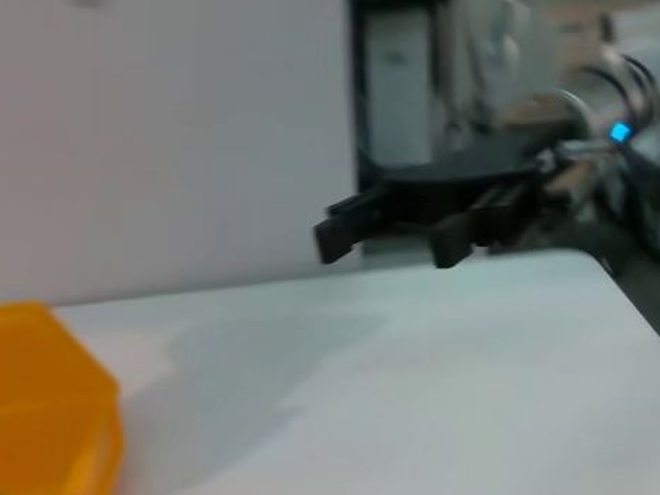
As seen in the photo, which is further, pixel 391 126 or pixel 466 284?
pixel 391 126

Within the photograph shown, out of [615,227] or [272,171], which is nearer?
[272,171]

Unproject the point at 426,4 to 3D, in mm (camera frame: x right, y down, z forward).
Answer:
(255, -642, 2360)

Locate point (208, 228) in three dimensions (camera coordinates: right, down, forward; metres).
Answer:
(-0.108, -0.017, 0.775)

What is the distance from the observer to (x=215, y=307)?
0.742 metres

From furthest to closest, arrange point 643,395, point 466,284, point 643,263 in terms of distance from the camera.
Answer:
1. point 643,263
2. point 466,284
3. point 643,395

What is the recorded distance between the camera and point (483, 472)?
1.605 feet

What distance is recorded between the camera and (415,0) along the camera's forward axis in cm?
234.8

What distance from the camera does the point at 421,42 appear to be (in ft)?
8.173

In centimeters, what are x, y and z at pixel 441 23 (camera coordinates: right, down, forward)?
(30.8, -62.3, 248.1)

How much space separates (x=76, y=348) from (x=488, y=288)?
0.357m

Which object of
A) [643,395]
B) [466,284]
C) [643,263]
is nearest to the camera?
[643,395]

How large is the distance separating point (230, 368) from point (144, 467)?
0.122m

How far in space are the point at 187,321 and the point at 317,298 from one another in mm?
111

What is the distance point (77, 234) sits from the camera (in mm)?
771

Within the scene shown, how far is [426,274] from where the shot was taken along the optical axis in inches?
29.74

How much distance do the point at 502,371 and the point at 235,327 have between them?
0.224m

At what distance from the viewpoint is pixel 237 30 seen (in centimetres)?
72.3

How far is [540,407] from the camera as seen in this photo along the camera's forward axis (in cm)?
54.5

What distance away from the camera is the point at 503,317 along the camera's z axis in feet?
2.178

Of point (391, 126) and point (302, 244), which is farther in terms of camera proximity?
point (391, 126)

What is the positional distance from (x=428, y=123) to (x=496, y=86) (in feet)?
1.024

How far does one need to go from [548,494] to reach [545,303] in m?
0.237
